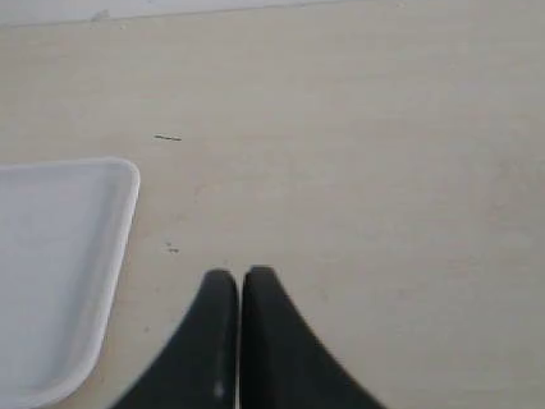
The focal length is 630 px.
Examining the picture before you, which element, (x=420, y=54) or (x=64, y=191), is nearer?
(x=64, y=191)

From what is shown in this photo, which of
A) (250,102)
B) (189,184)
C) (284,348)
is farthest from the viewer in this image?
(250,102)

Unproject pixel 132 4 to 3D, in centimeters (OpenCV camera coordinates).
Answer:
(-14.8, -21.2, 64.7)

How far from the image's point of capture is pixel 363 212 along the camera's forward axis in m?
0.389

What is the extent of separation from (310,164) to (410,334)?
14.8 cm

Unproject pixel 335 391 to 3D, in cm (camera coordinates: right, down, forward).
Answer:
(0.8, 2.2, 8.0)

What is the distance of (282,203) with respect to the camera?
40.3 centimetres

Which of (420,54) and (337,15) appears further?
(337,15)

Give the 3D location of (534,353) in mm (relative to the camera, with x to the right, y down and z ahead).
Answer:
(120, 68, 307)

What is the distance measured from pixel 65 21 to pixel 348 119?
14.51 inches

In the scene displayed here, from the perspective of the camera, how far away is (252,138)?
1.514ft

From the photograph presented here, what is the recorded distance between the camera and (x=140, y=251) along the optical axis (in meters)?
0.383

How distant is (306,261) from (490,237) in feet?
0.339

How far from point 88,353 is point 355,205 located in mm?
177

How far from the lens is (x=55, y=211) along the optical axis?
1.368 feet

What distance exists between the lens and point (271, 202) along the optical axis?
0.404 metres

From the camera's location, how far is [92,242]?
39.1 centimetres

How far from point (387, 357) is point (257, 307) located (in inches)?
8.91

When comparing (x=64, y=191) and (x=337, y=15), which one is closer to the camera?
(x=64, y=191)

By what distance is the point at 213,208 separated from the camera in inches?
15.97

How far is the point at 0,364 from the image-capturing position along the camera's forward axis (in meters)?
0.330

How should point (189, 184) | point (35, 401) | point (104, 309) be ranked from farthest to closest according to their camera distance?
point (189, 184), point (104, 309), point (35, 401)

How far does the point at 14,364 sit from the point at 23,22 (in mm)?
460
